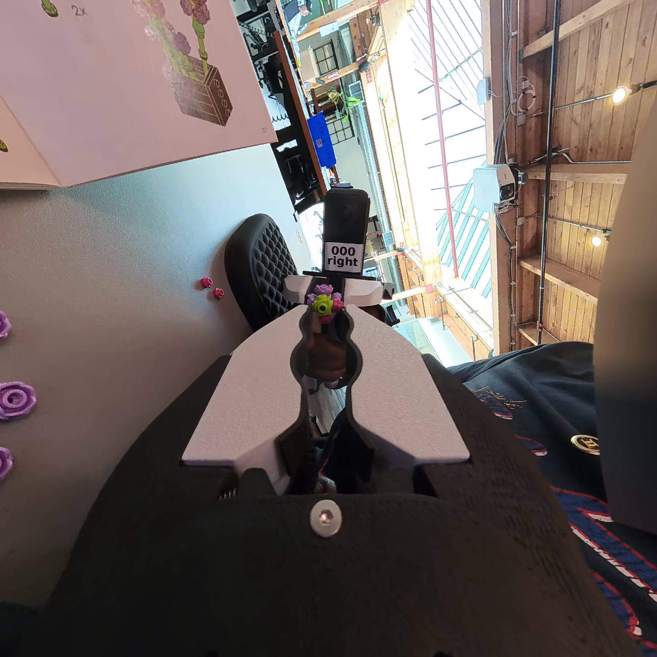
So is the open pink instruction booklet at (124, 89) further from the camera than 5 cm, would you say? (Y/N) Y.
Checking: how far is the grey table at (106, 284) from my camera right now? Around 11.5 cm.
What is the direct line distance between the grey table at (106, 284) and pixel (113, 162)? Around 4.9 cm.
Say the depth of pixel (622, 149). It's roughly 258.0 cm from the lens.
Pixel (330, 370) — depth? About 26.4 cm.
